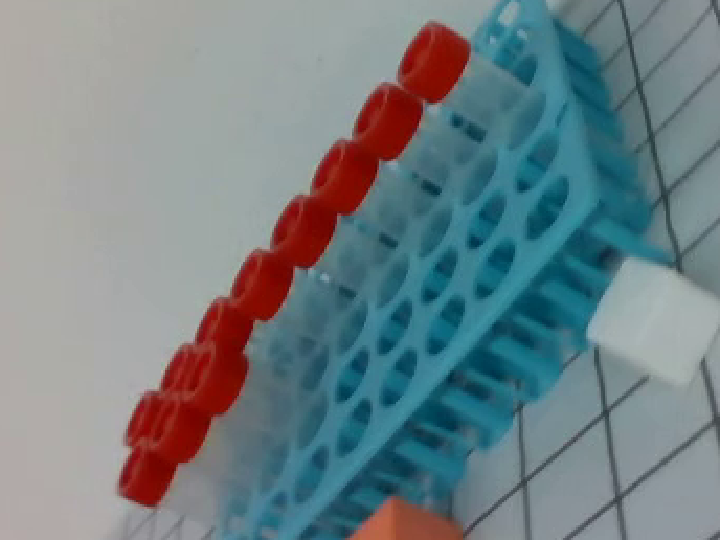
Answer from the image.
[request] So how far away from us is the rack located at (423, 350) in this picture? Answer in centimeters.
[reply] 50.0
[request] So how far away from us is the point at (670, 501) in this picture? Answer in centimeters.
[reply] 41.0
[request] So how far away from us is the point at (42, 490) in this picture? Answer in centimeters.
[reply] 92.7
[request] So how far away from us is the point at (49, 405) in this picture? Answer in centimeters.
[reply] 86.8
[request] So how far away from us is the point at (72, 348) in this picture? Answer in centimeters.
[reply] 83.2
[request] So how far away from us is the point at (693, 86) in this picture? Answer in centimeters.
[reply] 51.2
